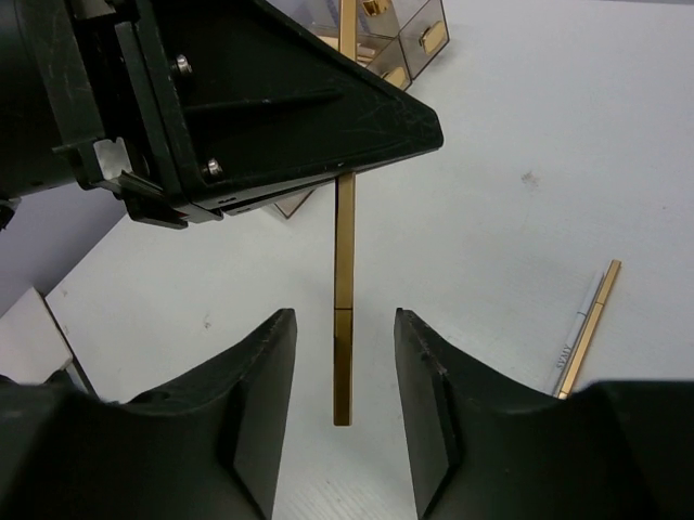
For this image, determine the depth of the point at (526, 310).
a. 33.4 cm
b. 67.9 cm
a
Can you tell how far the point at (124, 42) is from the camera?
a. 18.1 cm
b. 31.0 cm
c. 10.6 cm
c
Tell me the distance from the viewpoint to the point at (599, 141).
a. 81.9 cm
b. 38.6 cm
b
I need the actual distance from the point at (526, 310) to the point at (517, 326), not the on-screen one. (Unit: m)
0.015 m
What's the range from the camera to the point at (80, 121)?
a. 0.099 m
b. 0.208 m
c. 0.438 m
a
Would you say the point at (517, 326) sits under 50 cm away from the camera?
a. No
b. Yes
b
